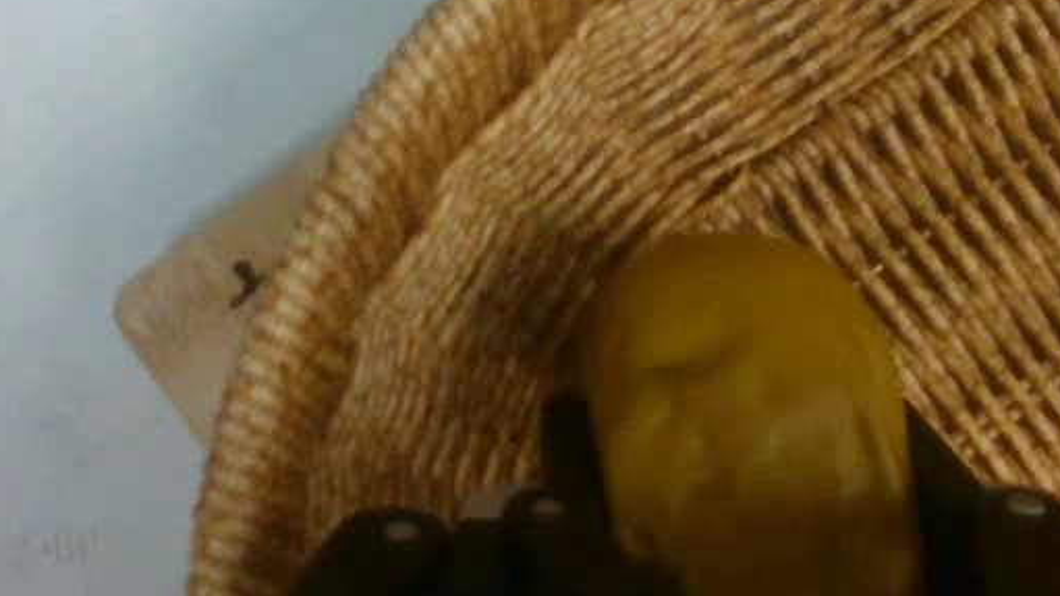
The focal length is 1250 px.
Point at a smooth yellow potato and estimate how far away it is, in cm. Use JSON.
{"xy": [751, 424], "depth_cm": 15.3}
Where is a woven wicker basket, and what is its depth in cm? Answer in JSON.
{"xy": [480, 192], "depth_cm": 19.7}
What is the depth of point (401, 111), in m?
0.163
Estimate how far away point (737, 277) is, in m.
0.167
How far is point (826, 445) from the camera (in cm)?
15.2
